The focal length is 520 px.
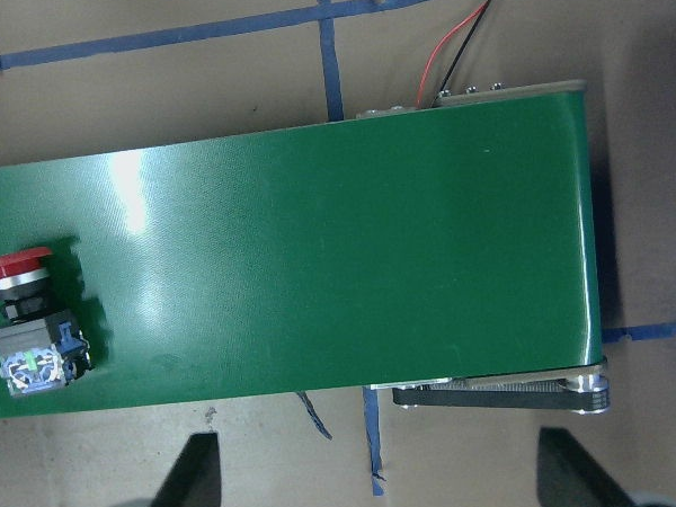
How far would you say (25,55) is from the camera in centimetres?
36.5

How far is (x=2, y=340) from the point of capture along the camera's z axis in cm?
29.5

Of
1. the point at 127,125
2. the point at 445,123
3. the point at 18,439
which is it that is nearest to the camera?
the point at 445,123

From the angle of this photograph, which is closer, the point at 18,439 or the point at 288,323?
the point at 288,323

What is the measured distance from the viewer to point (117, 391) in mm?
314

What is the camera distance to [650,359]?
0.358 meters

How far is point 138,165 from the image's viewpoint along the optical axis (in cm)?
29.8

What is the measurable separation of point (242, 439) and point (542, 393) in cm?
21.4

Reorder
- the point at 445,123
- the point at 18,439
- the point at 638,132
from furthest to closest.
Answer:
the point at 18,439
the point at 638,132
the point at 445,123

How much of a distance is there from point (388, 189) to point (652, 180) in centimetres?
18.8

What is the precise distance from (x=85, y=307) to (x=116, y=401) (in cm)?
6.0

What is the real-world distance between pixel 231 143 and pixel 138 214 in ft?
0.225

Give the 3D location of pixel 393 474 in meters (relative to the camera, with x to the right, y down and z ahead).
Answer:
(0.040, 0.161, 0.380)

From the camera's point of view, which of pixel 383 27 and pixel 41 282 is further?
pixel 383 27

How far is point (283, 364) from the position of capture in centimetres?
30.4

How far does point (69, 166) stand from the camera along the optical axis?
301mm

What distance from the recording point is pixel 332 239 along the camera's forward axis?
0.296 metres

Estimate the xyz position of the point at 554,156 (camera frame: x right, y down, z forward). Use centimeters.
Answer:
(11.6, -5.2, 28.2)

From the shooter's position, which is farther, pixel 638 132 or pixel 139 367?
pixel 638 132

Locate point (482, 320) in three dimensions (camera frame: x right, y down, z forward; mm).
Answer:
(81, 38, 294)

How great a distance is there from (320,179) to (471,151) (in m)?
0.084

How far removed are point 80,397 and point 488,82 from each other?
325 mm

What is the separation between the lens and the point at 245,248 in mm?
300
